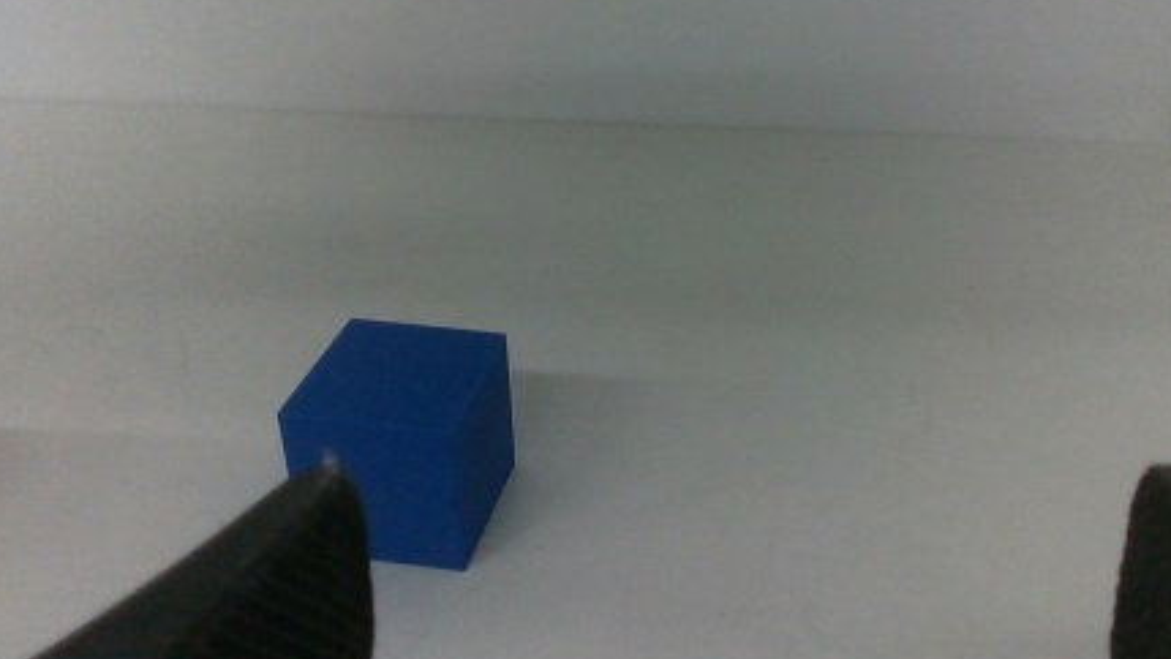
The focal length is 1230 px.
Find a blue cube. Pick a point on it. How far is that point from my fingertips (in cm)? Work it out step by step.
Where the fingertips would meet: at (738, 569), depth ≈ 11.9 cm
Blue cube: at (398, 407), depth ≈ 34.4 cm
Ahead = object depth - fingertip depth = 34.4 - 11.9 = 22.5 cm
Right of the fingertips ≈ -8.1 cm
Down from the fingertips ≈ 1.5 cm
Total distance = √(ahead² + right² + down²) = √(22.5² + (-8.1)² + 1.5²) = 24.0 cm
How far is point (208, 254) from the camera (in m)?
0.522
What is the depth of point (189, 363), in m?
0.449
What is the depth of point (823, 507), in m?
0.383
